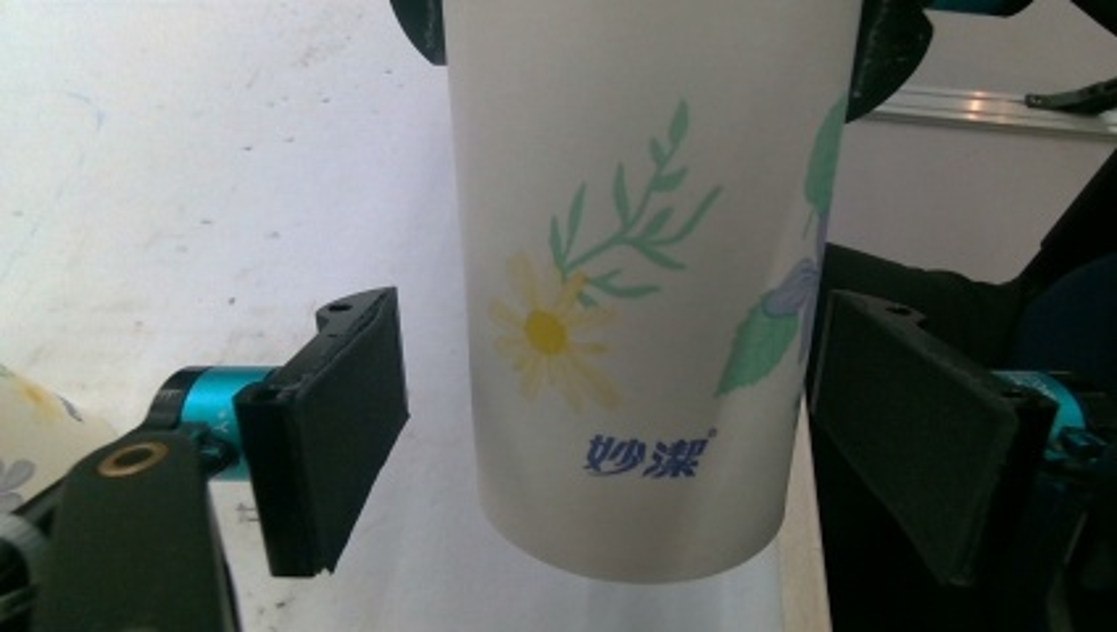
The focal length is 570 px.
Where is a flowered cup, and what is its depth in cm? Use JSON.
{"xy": [649, 111], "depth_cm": 6.8}
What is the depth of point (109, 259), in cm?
23.0
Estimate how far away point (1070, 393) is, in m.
0.07
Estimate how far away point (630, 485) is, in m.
0.09
